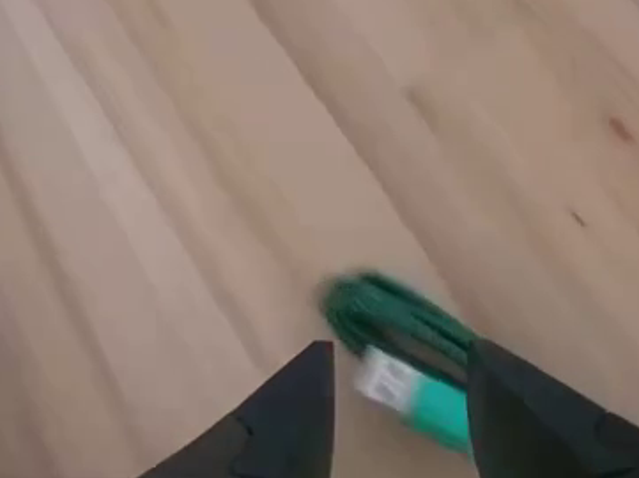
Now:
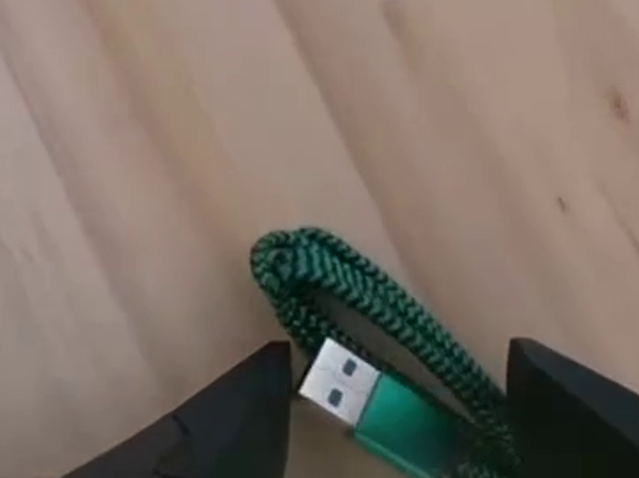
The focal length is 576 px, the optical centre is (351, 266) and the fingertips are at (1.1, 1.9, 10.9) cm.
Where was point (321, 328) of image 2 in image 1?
[369, 340]
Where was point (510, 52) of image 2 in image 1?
[516, 105]
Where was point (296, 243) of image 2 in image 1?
[354, 284]
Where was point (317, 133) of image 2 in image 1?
[364, 192]
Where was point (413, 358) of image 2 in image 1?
[446, 359]
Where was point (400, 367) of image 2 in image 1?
[439, 366]
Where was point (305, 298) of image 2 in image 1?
[363, 322]
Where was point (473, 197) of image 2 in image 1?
[498, 223]
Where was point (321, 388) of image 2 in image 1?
[373, 386]
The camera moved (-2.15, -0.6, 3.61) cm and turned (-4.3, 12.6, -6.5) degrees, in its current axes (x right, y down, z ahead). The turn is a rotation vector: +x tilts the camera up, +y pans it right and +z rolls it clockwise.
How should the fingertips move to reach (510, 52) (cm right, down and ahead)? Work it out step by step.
Match in image 1: (516, 105)
Lens distortion: small
Corrected for the turn = (516, 105) rotated by (4.3, -12.6, 6.5) degrees = (406, 77)
Parallax in x = 406 - 510 = -104 px
Pixels from centre = 406 - 351 = 55 px
Depth = (focal length * move right - pixels from centre * move ahead) / parallax = (576 * (-2.15) - 55 * 3.61) / (-104) = (-1238.4 - 198.55) / (-104) = -1436.95 / (-104) = 13.8 cm
Right of the camera = (x - centre x) * depth / focal length = (510 - 351) * 13.8 / 576 = 3.8 cm
Down from the camera = (y - centre y) * depth / focal length = (52 - 266) * 13.8 / 576 = -5.1 cm
From the fingertips = (right, down, depth) - fingertips = (3.8, -5.1, 13.8) - (1.1, 1.9, 10.9) = (2.7, -7.0, 2.9) cm
Between the fingers? no
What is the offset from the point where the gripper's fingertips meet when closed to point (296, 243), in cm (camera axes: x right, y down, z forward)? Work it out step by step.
Match in image 1: (354, 284)
Lens distortion: small
Corrected for the turn = (354, 284) rotated by (4.3, -12.6, 6.5) degrees = (226, 233)
Parallax in x = 226 - 296 = -70 px
Pixels from centre = 226 - 351 = -125 px
Depth = (focal length * move right - pixels from centre * move ahead) / parallax = (576 * (-2.15) - (-125) * 3.61) / (-70) = (-1238.4 - (-451.25)) / (-70) = -787.15 / (-70) = 11.2 cm
Right of the camera = (x - centre x) * depth / focal length = (296 - 351) * 11.2 / 576 = -1.1 cm
Down from the camera = (y - centre y) * depth / focal length = (243 - 266) * 11.2 / 576 = -0.4 cm
From the fingertips = (right, down, depth) - fingertips = (-1.1, -0.4, 11.2) - (1.1, 1.9, 10.9) = (-2.2, -2.3, 0.3) cm
Between the fingers? no
